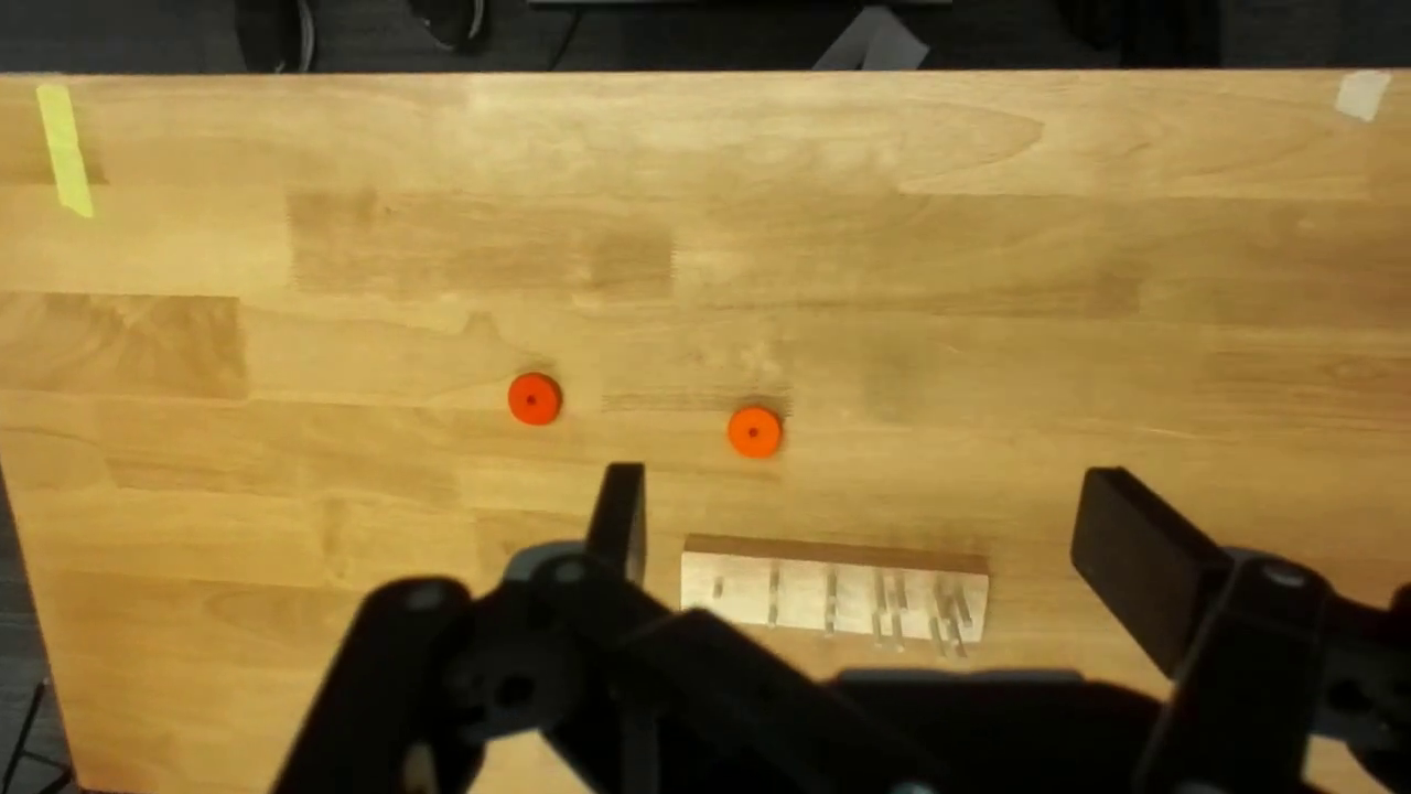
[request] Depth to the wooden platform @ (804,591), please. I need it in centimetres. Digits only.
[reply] 58
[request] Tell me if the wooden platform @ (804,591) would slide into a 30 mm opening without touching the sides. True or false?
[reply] false
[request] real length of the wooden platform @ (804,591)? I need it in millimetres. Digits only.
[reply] 216
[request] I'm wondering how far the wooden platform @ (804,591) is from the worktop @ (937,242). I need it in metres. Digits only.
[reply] 0.26
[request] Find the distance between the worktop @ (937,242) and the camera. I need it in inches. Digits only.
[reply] 20
